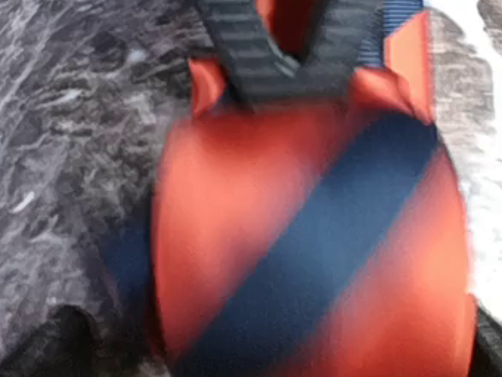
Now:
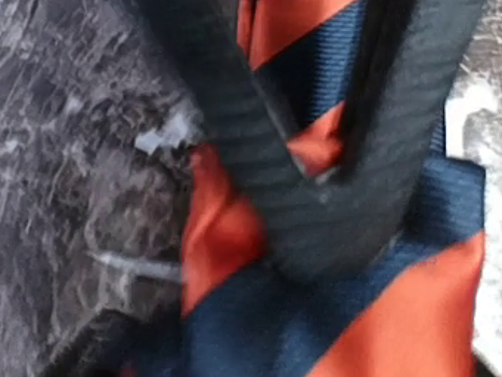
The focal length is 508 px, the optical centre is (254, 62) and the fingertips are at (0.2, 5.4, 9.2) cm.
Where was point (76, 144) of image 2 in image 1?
[141, 93]
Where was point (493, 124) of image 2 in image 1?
out of view
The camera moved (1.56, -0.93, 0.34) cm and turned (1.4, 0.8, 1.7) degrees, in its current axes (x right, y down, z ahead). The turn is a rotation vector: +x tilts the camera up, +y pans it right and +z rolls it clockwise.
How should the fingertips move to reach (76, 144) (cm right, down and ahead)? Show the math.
Match in image 1: (141, 93)
Lens distortion: too large to triangulate
Depth ≈ 12.6 cm
Right of the camera ≈ -4.7 cm
Down from the camera ≈ 2.1 cm
From the fingertips = (right, down, depth) - fingertips = (-4.7, 2.1, 12.6) - (0.2, 5.4, 9.2) = (-4.9, -3.3, 3.4) cm
Would closing now pinch that exact spot? no
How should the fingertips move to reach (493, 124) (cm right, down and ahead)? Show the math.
Match in image 1: out of view, so can't triangulate
Depth ≈ 12.2 cm
Right of the camera ≈ 6.3 cm
Down from the camera ≈ 1.6 cm
From the fingertips = (right, down, depth) - fingertips = (6.3, 1.6, 12.2) - (0.2, 5.4, 9.2) = (6.1, -3.8, 3.0) cm
Would closing now pinch that exact spot? no
